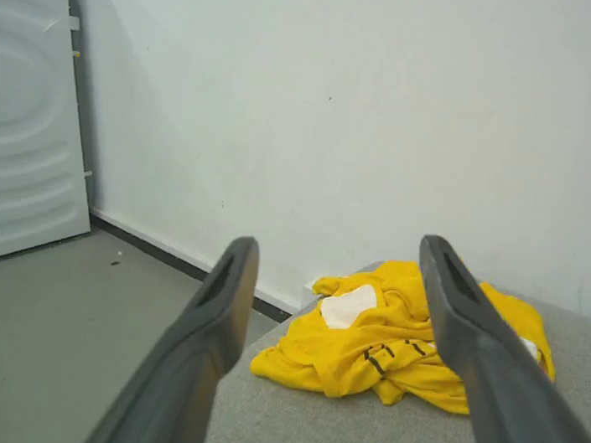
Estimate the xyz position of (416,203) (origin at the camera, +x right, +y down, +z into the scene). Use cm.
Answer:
(22.5, -3.4, 76.2)

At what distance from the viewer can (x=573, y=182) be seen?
22.83 inches

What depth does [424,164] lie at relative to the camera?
0.73 m

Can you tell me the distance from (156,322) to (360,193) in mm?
618

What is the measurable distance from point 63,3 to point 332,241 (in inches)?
38.76

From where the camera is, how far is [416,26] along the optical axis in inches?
25.87

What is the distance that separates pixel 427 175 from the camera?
730 mm

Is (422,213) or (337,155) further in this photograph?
(337,155)

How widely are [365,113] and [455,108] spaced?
0.578 feet

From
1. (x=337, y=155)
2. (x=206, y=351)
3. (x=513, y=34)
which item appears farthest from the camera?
(x=337, y=155)

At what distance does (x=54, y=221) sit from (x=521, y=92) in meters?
1.37

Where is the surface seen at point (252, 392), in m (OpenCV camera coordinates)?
(-0.037, 0.151, 0.389)

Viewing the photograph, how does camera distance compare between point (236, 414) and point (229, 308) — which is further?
point (236, 414)

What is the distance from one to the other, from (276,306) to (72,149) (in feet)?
2.62

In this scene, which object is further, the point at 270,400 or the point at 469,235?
the point at 469,235

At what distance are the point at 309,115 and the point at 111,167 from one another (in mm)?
828

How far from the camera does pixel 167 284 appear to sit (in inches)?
50.33

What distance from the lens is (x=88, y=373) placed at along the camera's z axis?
94.3 centimetres

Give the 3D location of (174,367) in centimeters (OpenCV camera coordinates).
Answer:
(-2.0, 2.4, 7.3)

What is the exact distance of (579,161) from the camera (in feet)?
1.85

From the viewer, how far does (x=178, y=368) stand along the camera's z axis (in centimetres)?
7.3

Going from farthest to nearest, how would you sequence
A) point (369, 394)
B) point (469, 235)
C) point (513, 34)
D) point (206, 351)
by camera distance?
point (469, 235) → point (513, 34) → point (369, 394) → point (206, 351)

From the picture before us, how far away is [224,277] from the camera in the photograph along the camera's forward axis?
97 mm
